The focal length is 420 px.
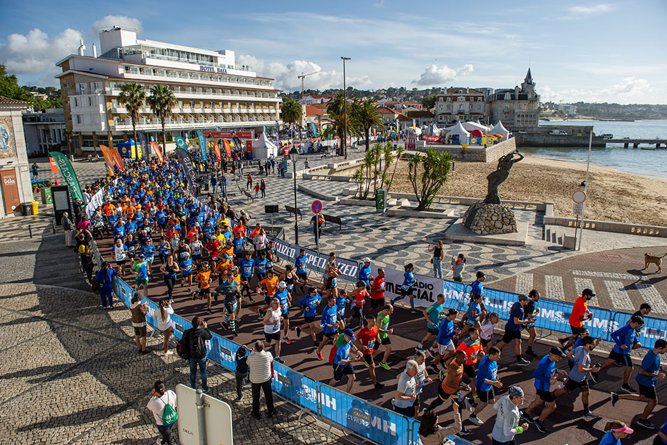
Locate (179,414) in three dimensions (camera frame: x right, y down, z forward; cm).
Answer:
(-143, 178, 395)

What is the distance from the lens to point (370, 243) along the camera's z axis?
1984 centimetres

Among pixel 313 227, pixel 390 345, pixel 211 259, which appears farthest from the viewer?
pixel 313 227

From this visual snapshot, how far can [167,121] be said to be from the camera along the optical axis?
72.6 metres

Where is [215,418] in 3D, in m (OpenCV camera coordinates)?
(-1.00, 1.67, 3.62)

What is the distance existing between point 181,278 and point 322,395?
930 centimetres

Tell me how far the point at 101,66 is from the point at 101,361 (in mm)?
70223

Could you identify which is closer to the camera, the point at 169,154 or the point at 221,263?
the point at 221,263

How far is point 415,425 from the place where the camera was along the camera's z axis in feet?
19.5

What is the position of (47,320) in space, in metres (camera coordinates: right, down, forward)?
(-8.22, 2.81, 12.21)

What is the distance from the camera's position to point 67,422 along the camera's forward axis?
299 inches

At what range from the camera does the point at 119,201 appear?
2191cm

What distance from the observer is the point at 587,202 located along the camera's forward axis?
101 ft

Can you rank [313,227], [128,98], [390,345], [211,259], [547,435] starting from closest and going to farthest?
[547,435]
[390,345]
[211,259]
[313,227]
[128,98]

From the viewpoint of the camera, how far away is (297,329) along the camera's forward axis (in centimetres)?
1052

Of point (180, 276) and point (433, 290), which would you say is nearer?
point (433, 290)

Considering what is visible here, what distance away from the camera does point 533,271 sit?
52.7ft

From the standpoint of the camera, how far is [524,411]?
7383 millimetres

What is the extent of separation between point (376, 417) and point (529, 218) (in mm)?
22232

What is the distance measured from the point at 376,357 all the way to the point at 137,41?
8780cm

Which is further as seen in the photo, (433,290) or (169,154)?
(169,154)

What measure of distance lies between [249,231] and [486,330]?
12.5 meters

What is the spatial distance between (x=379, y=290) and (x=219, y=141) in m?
45.1
